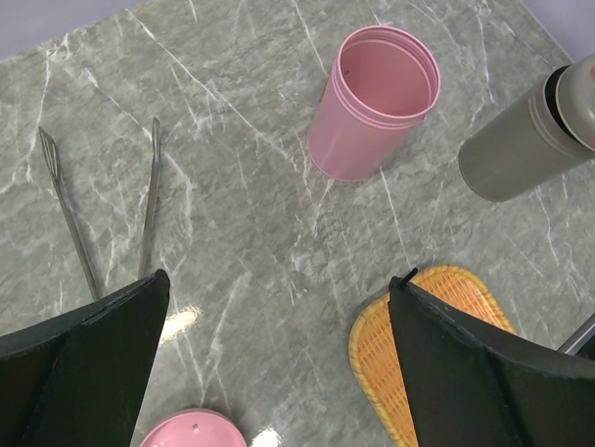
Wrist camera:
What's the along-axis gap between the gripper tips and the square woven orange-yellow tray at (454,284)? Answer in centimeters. About 17.8 centimeters.
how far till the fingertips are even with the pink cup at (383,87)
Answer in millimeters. About 345 millimeters.
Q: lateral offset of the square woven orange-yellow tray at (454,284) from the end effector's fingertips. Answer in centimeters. Right by 20.4 centimeters.
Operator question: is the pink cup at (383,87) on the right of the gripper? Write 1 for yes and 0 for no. 1
